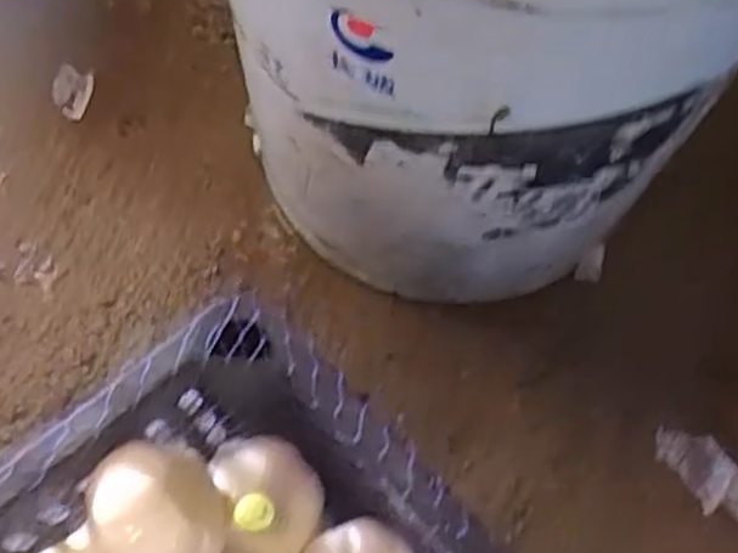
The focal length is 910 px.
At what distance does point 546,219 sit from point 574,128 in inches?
4.05

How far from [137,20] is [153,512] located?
464 millimetres

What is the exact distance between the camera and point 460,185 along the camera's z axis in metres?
0.450

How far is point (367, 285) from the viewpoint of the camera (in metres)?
0.612

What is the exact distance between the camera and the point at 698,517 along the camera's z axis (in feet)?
1.833

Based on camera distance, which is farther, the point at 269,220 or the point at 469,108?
the point at 269,220

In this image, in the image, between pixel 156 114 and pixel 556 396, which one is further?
pixel 156 114

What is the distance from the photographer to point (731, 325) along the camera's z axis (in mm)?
587

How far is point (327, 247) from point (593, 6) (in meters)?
0.313

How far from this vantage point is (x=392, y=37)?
358 millimetres

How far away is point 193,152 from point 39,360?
17.5cm

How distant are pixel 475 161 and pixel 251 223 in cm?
24.0

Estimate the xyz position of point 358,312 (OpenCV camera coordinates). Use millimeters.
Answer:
(-7, 25, 606)

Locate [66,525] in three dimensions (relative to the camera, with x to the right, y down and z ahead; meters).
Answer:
(-0.130, 0.107, 0.382)

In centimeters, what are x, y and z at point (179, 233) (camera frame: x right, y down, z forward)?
(-13.0, -2.8, 62.8)

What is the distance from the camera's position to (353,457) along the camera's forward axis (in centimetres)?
35.1

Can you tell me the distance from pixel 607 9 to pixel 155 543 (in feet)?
0.824

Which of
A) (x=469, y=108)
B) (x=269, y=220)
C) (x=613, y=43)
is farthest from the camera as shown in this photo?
(x=269, y=220)

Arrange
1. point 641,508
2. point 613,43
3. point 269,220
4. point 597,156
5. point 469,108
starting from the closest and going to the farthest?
point 613,43 → point 469,108 → point 597,156 → point 641,508 → point 269,220

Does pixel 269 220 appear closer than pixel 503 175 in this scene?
No

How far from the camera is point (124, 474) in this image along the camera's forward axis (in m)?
0.341

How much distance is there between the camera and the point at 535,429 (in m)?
0.581

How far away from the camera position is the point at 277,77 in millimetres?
453
